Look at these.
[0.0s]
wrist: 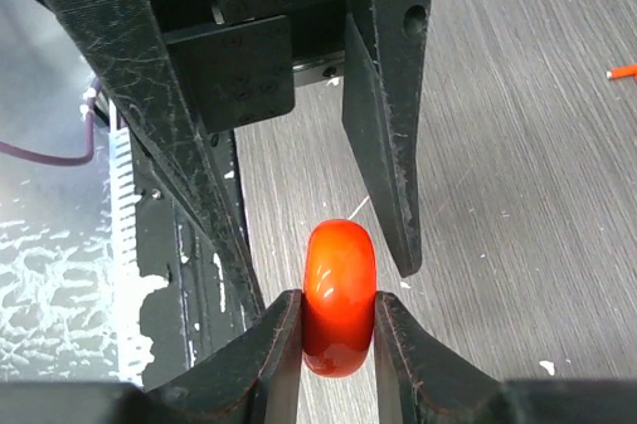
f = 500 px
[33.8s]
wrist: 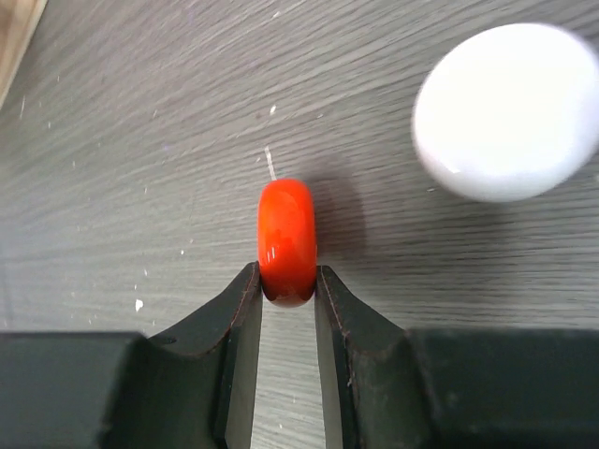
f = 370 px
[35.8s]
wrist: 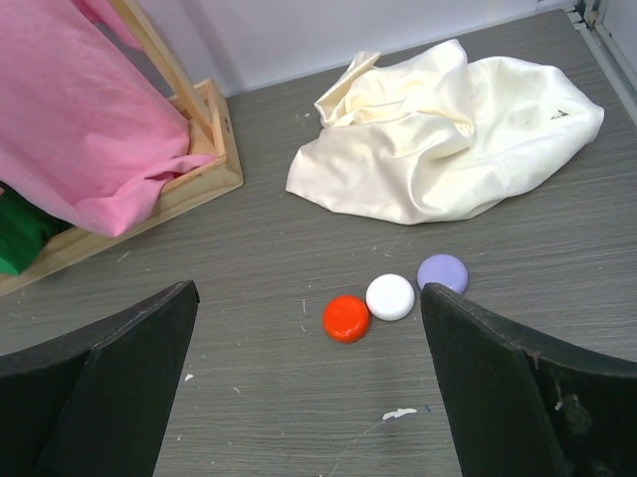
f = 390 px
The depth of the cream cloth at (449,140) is 428 mm.
